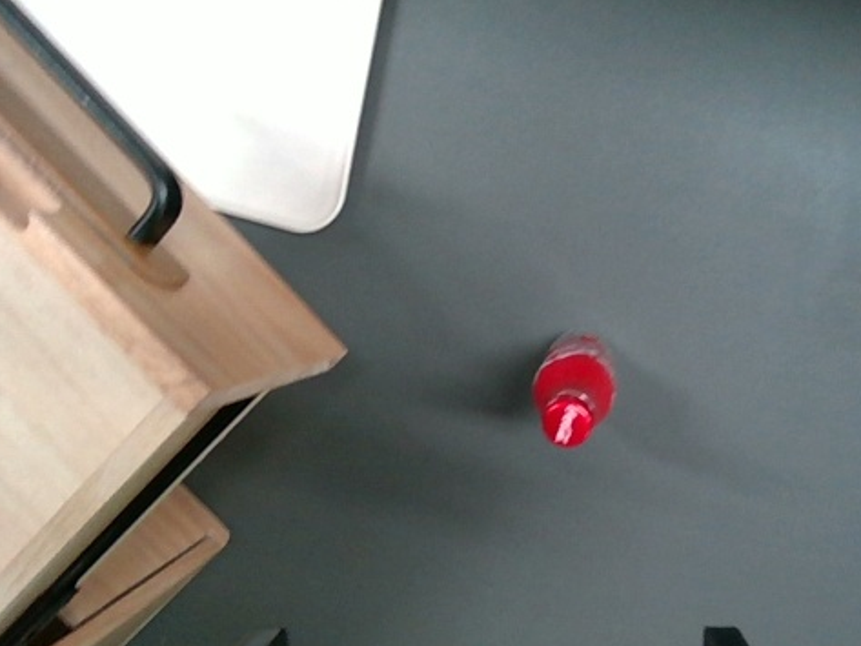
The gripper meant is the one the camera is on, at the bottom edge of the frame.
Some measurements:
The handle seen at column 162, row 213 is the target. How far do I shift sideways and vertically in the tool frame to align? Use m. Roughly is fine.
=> 0.14 to the left / 0.11 up
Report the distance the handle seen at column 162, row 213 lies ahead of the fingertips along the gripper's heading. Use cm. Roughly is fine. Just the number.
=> 15
